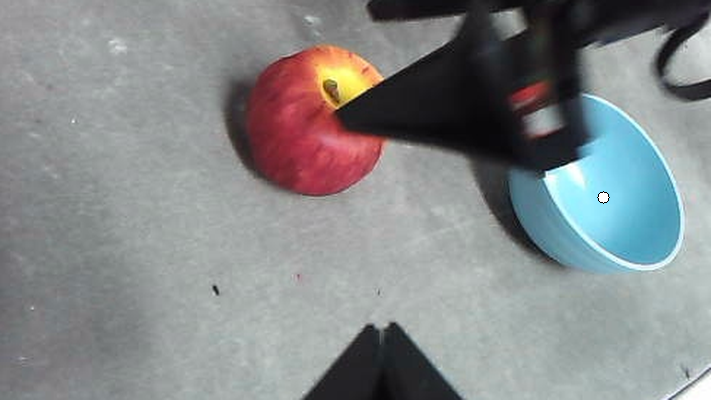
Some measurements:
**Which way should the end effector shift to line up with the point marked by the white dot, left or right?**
right

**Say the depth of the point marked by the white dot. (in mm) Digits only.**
470

